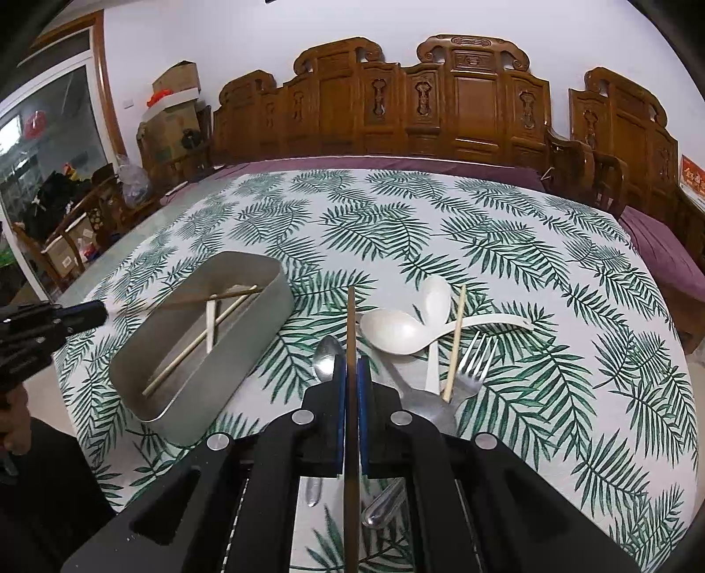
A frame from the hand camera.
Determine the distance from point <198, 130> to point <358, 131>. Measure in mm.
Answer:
approx. 1271 mm
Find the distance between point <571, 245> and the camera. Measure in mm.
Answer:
approx. 328 mm
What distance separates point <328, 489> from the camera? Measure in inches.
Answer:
approx. 6.2 in
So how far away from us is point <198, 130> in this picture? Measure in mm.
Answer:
approx. 1495 mm
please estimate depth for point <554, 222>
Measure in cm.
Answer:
approx. 37.8 cm
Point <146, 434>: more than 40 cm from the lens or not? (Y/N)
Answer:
N
